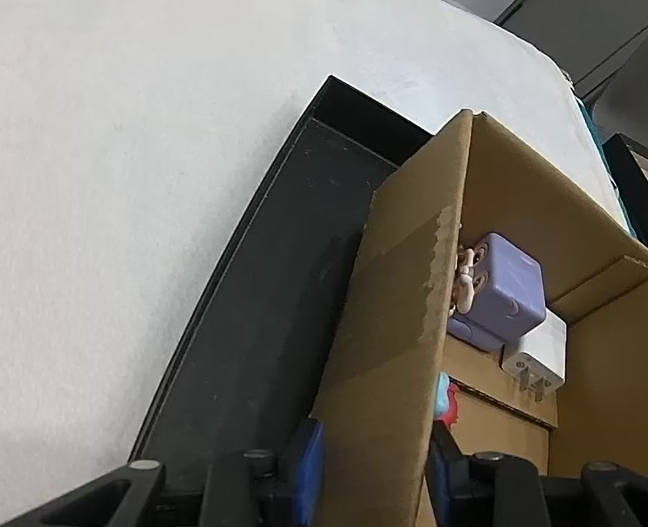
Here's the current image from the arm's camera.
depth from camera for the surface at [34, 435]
166 mm

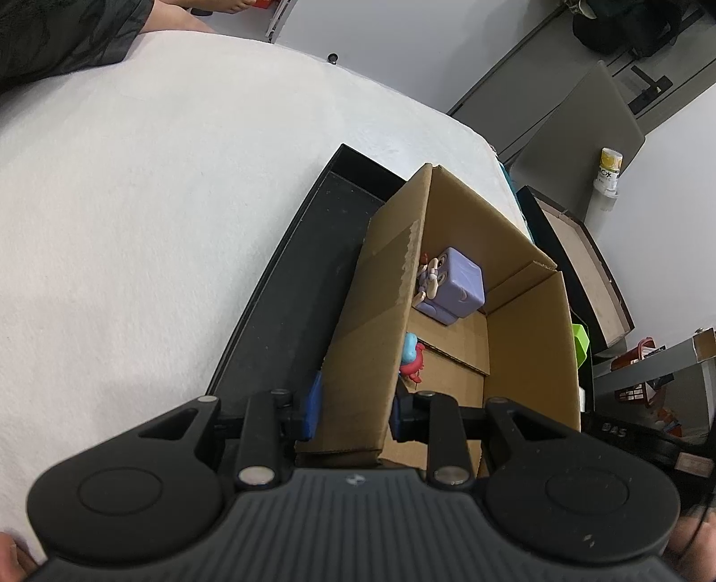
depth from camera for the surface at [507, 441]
68 mm

